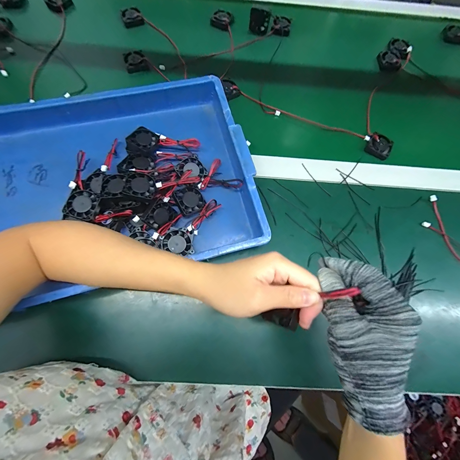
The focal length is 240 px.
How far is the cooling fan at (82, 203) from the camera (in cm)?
32.3
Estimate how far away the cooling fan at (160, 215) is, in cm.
33.1
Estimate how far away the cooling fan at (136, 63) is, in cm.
45.0
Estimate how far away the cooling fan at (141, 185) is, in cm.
32.3
